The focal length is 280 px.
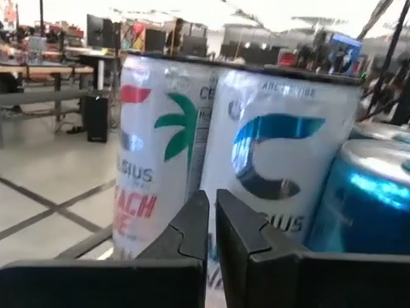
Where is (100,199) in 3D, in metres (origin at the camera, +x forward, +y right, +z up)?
(2.181, -0.850, -0.371)

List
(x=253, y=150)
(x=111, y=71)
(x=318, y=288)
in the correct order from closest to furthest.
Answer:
1. (x=318, y=288)
2. (x=253, y=150)
3. (x=111, y=71)

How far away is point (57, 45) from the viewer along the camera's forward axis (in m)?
3.584

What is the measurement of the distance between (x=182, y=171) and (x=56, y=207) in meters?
2.188

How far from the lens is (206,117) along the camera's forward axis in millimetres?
128

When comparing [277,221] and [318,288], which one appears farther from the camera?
[277,221]

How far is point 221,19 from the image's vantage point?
16.842 ft

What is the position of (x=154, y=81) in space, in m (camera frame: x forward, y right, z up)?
(0.122, -0.022, 0.032)

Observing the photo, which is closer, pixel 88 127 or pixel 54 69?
pixel 54 69

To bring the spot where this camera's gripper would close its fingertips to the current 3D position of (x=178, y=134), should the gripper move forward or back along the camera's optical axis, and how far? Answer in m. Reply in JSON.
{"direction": "forward", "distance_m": 0.019}

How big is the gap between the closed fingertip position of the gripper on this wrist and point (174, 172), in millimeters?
32

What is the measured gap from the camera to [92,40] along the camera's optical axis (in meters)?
4.026

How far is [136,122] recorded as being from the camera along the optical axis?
0.130m

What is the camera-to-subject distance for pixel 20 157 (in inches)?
104.37

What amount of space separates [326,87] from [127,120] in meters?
0.087

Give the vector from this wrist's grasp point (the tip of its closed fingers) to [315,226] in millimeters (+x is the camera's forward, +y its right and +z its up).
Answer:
(4, 42, -9)

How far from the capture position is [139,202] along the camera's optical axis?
0.469 ft

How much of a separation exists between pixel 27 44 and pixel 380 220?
3.716 metres

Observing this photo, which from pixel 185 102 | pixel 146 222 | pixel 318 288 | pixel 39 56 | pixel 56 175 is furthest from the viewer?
pixel 39 56

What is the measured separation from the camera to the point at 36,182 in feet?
7.415

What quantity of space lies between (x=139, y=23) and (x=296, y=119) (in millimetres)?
5983

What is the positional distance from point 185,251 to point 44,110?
13.615 ft

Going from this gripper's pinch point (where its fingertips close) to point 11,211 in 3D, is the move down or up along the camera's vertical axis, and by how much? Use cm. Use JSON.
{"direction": "down", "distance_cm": 38.8}

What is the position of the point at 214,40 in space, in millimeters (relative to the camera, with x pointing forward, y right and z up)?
(5283, 178, 2146)

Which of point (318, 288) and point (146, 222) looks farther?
point (146, 222)

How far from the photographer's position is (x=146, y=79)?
0.404ft

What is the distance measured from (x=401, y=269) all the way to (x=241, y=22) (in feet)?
18.313
